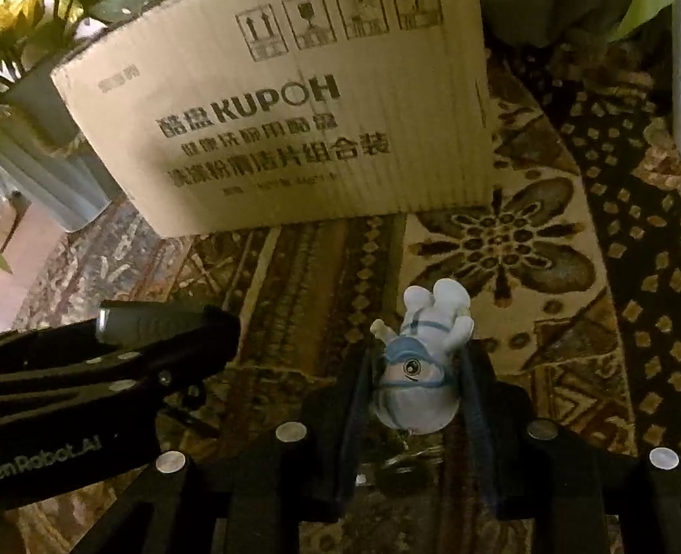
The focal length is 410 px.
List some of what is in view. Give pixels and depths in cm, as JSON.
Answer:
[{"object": "small white figurine", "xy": [416, 362], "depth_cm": 10.6}]

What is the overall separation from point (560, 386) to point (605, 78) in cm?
23.6

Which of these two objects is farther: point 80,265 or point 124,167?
point 80,265

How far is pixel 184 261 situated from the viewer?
26.0 centimetres

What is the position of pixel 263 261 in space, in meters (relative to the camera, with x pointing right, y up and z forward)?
(-0.045, 0.008, 0.234)

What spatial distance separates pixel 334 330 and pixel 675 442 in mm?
157

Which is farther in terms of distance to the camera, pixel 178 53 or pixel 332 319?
pixel 332 319

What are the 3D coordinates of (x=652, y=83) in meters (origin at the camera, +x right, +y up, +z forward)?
(0.225, 0.143, 0.210)

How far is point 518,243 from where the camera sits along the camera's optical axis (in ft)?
0.61

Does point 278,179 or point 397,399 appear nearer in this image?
point 397,399

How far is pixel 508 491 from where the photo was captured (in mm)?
61

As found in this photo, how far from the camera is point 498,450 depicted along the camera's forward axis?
7.0 centimetres

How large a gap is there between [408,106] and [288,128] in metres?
0.06

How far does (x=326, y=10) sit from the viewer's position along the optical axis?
12.9 centimetres

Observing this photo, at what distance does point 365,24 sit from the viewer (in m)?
0.13

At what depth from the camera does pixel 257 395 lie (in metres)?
0.18

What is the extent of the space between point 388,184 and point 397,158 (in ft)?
0.06

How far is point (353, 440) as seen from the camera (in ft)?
0.27
